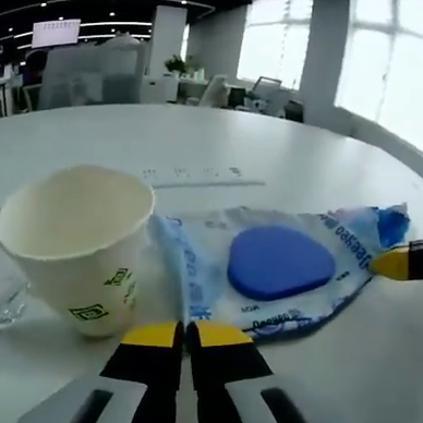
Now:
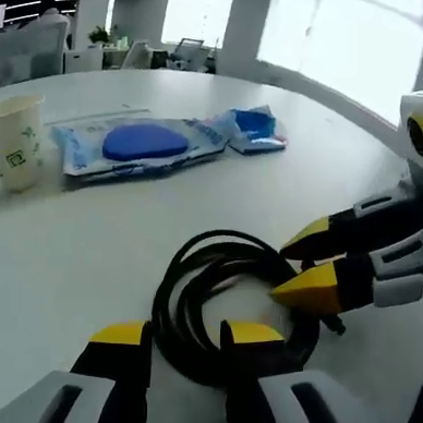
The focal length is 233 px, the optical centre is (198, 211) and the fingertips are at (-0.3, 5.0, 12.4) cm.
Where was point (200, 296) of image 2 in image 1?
out of view
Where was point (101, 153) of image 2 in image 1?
[227, 278]
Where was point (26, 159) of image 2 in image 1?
[110, 311]
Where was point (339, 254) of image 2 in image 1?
out of view
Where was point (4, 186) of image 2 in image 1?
[70, 322]
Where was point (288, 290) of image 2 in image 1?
out of view
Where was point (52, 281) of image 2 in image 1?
out of view
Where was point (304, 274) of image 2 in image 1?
out of view
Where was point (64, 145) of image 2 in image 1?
[176, 265]
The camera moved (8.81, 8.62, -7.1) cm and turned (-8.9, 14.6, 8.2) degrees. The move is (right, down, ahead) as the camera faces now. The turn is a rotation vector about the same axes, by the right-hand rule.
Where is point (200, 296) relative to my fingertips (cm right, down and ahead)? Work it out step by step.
Match in image 1: out of view, so can't triangulate
Depth by eye ≈ 13.8 cm
Right of the camera ≈ 0.1 cm
Down from the camera ≈ 5.2 cm
Offset = (right, down, depth) − fingertips = (0.1, 5.2, 13.8) − (-0.3, 5.0, 12.4) = (0.4, 0.2, 1.4) cm
Between the fingers? maybe
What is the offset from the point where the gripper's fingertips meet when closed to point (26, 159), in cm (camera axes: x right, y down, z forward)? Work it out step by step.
Match in image 1: (110, 311)
Lens distortion: too large to triangulate
Depth by eye ≈ 16.8 cm
Right of the camera ≈ -15.9 cm
Down from the camera ≈ -4.8 cm
Offset = (right, down, depth) − fingertips = (-15.9, -4.8, 16.8) − (-0.3, 5.0, 12.4) = (-15.6, -9.8, 4.4) cm
Between the fingers? no
